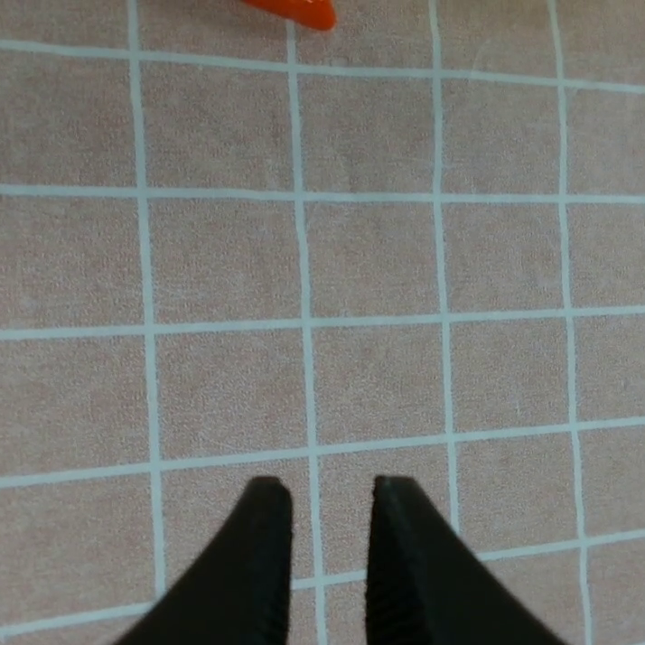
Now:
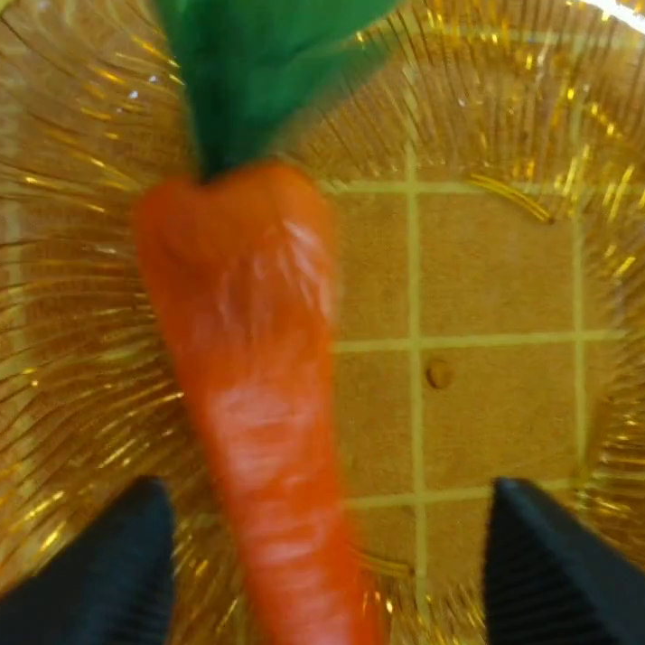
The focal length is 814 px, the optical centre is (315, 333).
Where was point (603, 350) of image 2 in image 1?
out of view
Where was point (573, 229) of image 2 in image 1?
out of view
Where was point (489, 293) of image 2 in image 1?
out of view
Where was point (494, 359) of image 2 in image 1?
out of view
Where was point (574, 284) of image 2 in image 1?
out of view
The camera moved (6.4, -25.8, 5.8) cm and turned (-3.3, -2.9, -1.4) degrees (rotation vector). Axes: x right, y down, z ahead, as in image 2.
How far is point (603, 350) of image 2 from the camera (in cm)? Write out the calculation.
Same point in image 1: out of view, so can't triangulate
Depth by eye ≈ 23.2 cm
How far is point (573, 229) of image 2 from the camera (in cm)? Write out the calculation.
Same point in image 1: out of view, so can't triangulate
Depth by eye ≈ 22.8 cm
